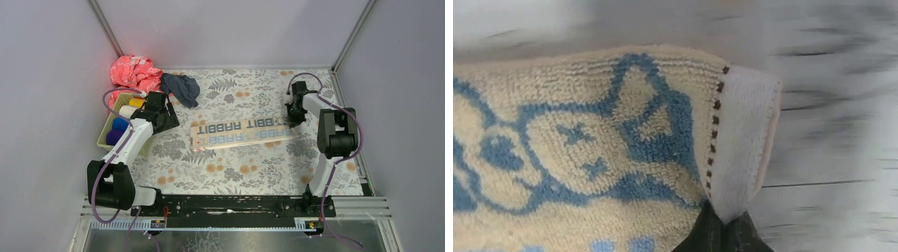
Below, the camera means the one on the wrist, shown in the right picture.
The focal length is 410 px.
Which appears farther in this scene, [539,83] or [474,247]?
[474,247]

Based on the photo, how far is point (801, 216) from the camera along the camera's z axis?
0.490ft

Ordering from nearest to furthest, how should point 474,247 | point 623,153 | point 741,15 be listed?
point 741,15 → point 623,153 → point 474,247

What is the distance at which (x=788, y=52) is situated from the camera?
118 mm

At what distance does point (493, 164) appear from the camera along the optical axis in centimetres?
14.4

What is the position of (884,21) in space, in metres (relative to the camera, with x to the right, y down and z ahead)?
(0.059, -0.030, 0.111)

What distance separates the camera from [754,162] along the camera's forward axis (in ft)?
0.424

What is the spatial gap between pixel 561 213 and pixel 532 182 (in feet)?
0.051

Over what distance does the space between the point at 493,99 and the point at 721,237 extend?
0.262 feet

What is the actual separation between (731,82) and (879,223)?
86 mm

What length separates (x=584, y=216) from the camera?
152mm

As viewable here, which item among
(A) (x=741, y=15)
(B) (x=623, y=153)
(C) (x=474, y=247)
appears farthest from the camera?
(C) (x=474, y=247)

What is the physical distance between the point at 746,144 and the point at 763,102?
15 millimetres

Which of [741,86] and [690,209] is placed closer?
[741,86]

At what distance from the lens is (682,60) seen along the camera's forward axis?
0.118m

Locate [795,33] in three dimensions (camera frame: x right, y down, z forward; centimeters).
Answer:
(3.5, -2.7, 11.6)

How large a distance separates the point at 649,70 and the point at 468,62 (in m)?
0.054

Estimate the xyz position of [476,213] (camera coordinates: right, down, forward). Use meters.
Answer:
(-0.072, 0.032, 0.156)

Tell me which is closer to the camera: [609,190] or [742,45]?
[742,45]

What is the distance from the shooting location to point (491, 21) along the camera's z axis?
4.83 inches

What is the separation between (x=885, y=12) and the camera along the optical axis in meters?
0.110

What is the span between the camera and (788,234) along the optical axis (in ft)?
0.506
